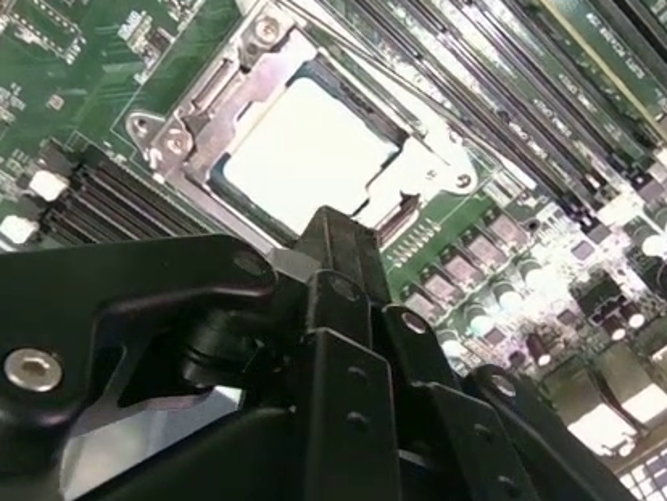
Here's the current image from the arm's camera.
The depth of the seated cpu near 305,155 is 8.2in.
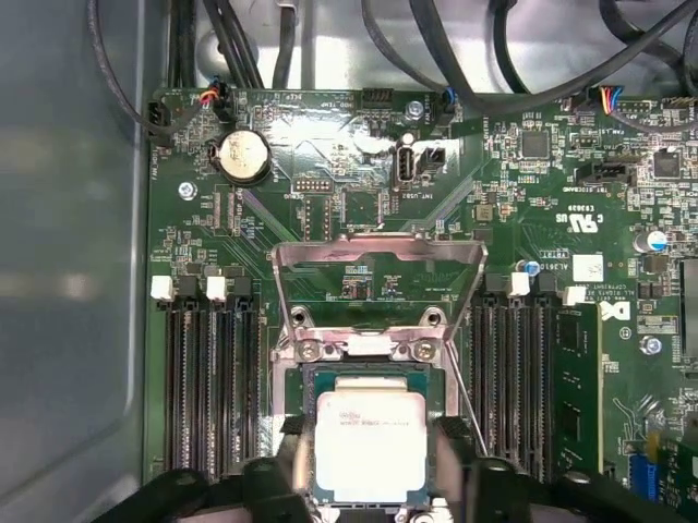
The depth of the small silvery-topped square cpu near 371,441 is 6.7in.
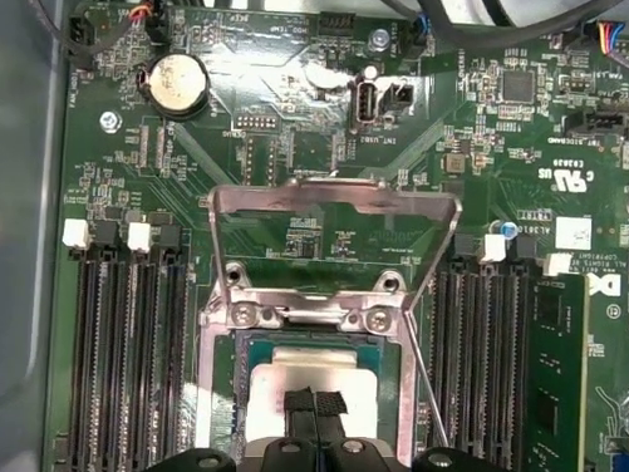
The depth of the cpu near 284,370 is 6.5in.
